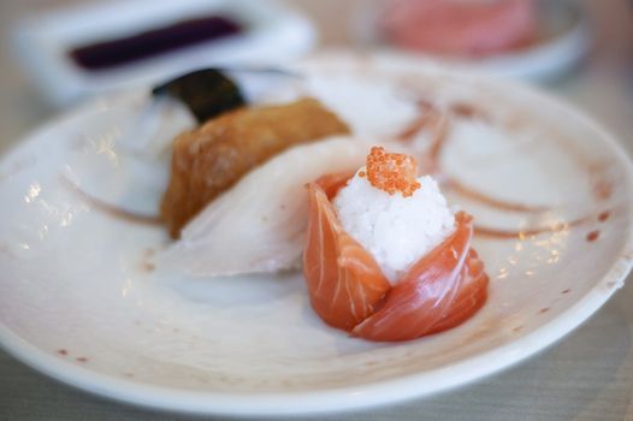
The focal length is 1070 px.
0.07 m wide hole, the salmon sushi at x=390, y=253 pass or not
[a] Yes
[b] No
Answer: [a]
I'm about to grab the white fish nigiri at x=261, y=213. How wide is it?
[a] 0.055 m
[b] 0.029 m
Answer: [b]
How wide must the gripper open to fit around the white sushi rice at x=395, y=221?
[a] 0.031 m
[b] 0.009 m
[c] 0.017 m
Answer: [a]
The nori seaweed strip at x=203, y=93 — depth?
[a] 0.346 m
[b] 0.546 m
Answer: [a]
